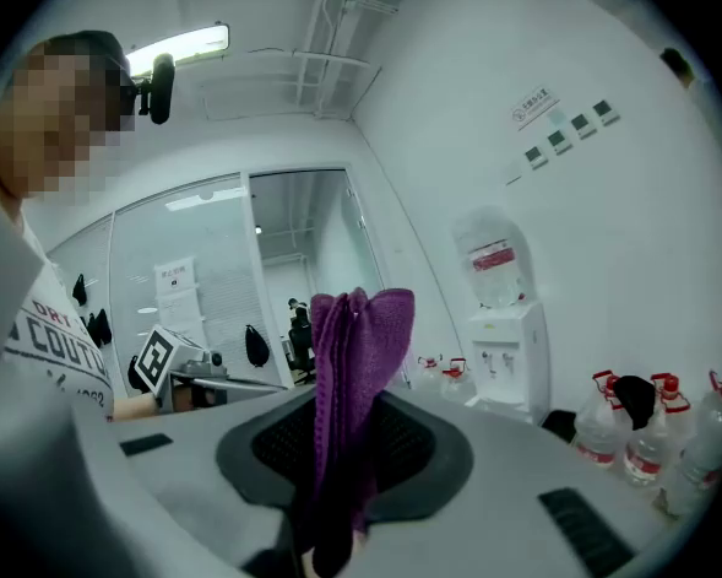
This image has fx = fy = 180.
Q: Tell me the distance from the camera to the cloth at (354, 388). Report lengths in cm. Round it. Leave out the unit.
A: 8
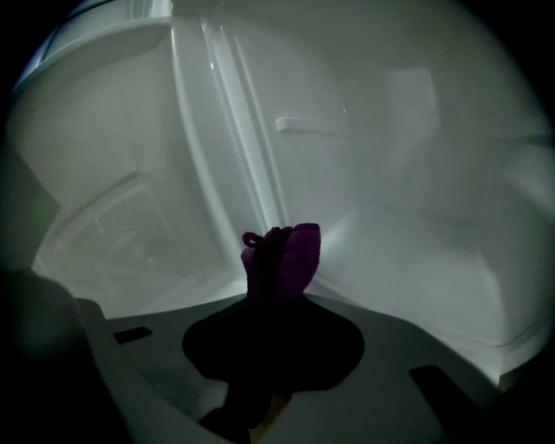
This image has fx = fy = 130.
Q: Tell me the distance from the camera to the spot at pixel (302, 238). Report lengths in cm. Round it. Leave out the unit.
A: 9
